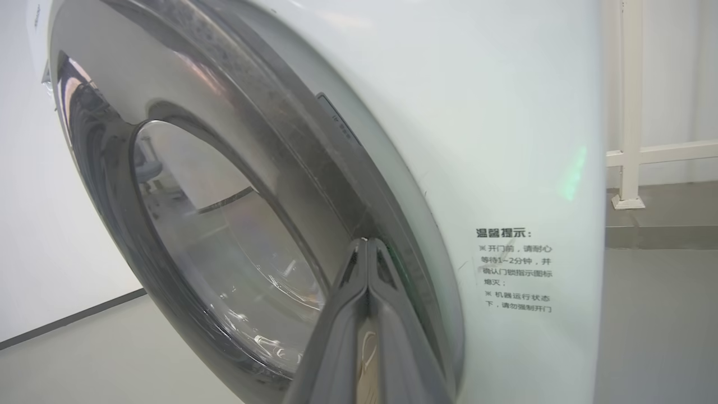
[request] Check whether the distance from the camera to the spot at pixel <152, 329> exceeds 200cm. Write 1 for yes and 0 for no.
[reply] 0
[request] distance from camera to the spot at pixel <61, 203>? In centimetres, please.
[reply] 121.0
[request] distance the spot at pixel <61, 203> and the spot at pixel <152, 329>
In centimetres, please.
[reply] 76.8
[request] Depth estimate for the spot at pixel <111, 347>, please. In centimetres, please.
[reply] 102.1
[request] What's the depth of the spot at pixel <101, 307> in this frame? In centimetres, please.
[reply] 133.2
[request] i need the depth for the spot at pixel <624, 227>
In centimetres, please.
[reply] 64.7
